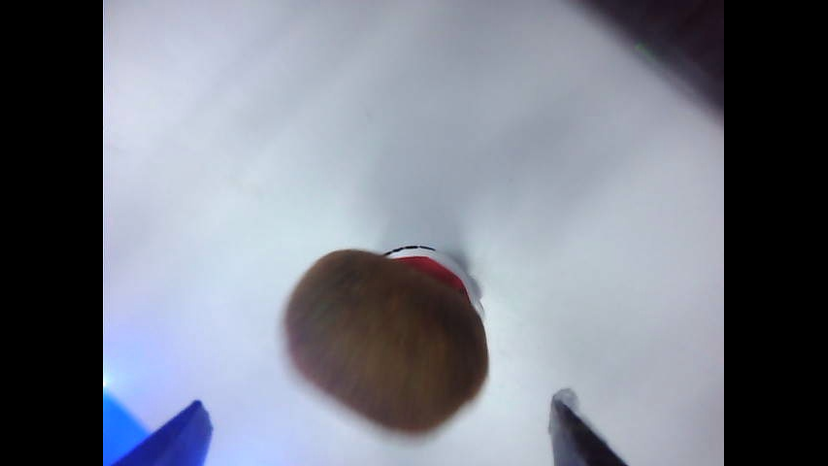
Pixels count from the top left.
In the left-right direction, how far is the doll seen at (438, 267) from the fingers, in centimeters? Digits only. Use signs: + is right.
+1.5
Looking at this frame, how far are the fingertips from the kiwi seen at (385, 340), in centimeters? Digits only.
3.6
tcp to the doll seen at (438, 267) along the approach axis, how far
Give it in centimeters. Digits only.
9.6
